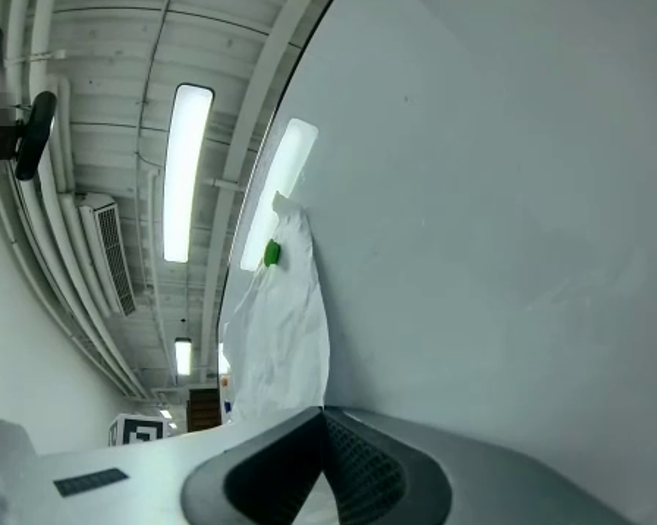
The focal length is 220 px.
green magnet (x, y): (x=273, y=254)
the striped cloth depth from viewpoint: Not in view.
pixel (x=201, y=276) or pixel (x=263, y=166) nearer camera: Pixel (x=263, y=166).
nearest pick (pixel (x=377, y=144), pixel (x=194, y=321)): Pixel (x=377, y=144).
